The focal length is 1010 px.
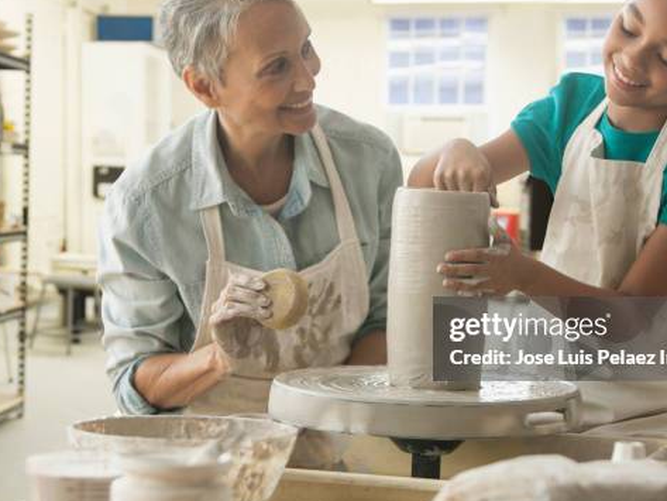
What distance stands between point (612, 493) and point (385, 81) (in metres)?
9.17

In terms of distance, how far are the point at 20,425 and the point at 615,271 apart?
385 centimetres

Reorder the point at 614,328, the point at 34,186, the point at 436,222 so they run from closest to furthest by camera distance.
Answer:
the point at 436,222
the point at 614,328
the point at 34,186

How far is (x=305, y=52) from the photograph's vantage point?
74.6 inches

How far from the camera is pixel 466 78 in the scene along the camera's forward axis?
9.68 meters

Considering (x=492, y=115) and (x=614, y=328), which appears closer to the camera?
(x=614, y=328)

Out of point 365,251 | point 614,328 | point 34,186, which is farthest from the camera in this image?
point 34,186

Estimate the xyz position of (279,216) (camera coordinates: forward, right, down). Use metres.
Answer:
(1.92, -0.10, -0.06)

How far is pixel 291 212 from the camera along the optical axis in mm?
1915

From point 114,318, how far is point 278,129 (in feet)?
1.58

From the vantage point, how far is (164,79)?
9458 millimetres

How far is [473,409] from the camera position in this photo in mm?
1284

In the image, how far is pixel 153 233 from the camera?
1.86m

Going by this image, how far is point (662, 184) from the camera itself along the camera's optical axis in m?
1.68

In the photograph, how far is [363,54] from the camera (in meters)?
9.76

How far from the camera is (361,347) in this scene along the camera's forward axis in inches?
77.2

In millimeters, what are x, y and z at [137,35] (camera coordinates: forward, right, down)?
(9161, -1776, -1943)

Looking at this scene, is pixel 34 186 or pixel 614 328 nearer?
pixel 614 328

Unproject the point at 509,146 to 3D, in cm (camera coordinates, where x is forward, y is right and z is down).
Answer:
(185, 33, -19)

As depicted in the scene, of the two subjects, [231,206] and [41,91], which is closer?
[231,206]

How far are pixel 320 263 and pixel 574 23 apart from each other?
8.23 meters

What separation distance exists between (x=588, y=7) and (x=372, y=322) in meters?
8.13

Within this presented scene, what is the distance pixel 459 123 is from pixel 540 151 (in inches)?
309
